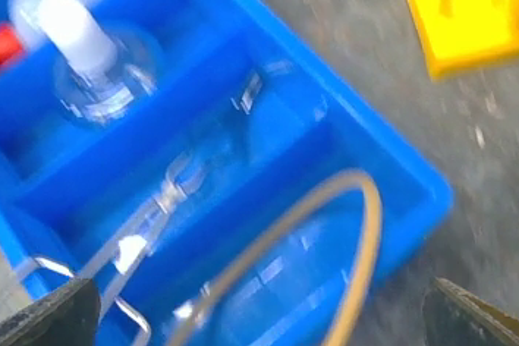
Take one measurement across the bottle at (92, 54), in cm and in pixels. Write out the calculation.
Real size ~ 5.6 cm
Endpoints: (58, 63), (145, 41)
Apparent size = sqrt((145 - 58)**2 + (63 - 41)**2) = 90 px
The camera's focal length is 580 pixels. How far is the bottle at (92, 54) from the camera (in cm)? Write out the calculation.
Depth = focal length * real size / apparent size = 580 * 5.6 / 90 = 36.1 cm
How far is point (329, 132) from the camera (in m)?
0.35
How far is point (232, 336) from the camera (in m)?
0.35
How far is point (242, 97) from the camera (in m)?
0.40
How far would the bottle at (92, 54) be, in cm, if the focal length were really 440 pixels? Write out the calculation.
Depth = focal length * real size / apparent size = 440 * 5.6 / 90 = 27.4 cm
